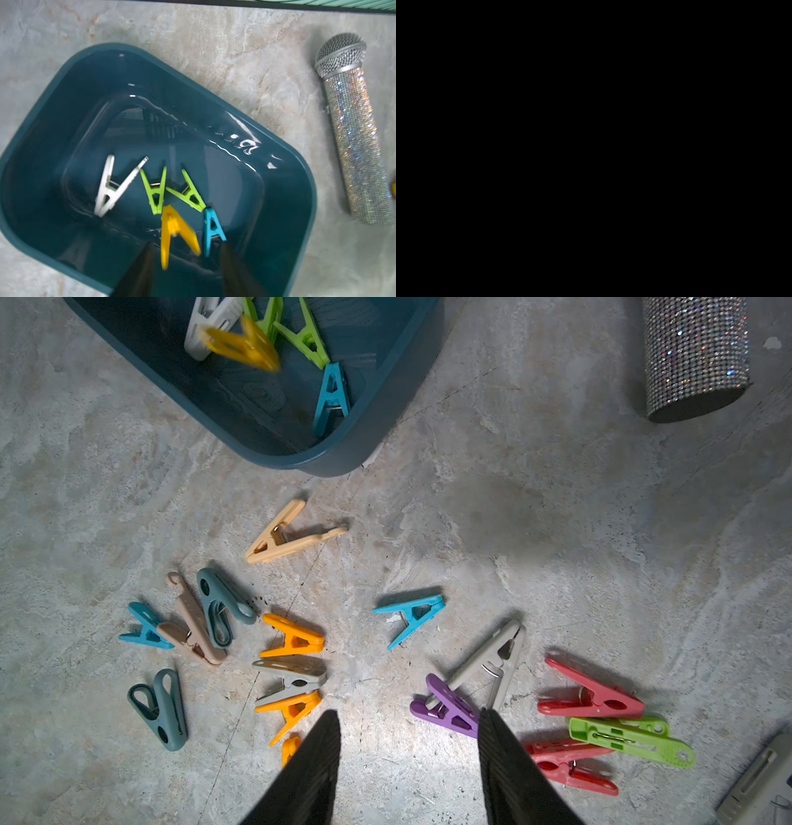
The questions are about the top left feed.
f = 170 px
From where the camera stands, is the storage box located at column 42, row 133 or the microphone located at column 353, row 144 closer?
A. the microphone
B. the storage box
B
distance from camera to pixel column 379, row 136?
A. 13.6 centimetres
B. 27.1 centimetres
B
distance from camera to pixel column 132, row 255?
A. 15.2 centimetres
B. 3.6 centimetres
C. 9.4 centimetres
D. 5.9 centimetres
A
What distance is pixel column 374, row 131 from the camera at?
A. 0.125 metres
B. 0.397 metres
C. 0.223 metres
C
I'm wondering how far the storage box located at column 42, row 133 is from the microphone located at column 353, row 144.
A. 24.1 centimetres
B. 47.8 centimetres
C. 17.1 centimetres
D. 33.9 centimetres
D
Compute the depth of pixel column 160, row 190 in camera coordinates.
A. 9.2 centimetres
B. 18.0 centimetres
B
